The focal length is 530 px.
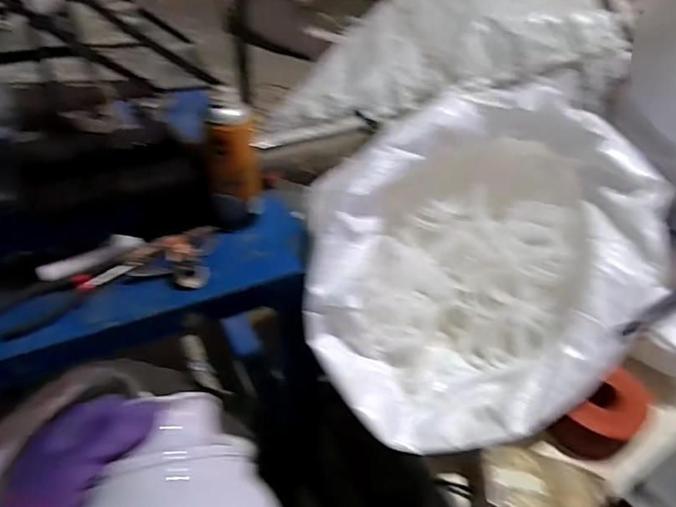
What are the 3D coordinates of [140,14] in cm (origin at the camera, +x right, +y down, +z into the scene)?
(-89.2, -107.5, 236.6)

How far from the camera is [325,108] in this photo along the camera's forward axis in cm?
94.4

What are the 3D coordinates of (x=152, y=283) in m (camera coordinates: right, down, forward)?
(-0.218, 0.035, 0.609)

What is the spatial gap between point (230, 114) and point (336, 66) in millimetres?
456

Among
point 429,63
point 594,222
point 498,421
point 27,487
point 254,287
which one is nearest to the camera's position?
point 27,487

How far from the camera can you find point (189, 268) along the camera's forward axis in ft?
1.997

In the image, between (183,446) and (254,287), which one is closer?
(183,446)

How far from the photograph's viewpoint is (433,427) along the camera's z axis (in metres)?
0.520

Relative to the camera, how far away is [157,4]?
2401 mm

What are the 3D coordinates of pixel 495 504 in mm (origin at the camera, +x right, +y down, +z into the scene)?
(135, 215, 451)

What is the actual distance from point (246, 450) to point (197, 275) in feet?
1.203

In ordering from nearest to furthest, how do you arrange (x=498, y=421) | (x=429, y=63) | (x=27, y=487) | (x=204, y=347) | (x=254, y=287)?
1. (x=27, y=487)
2. (x=498, y=421)
3. (x=254, y=287)
4. (x=429, y=63)
5. (x=204, y=347)

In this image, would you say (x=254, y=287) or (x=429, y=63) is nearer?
(x=254, y=287)

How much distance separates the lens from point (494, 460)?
48.4 centimetres

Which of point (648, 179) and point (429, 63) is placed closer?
point (648, 179)

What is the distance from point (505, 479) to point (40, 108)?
0.881 metres

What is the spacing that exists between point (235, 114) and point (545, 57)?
1.760ft

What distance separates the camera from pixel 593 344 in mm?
495

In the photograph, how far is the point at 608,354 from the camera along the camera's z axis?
0.497m

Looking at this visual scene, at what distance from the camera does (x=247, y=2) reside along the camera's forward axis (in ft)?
7.954

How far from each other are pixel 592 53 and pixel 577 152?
1.265 feet

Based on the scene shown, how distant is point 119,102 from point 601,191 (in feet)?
2.675

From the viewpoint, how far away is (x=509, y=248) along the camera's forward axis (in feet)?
2.025
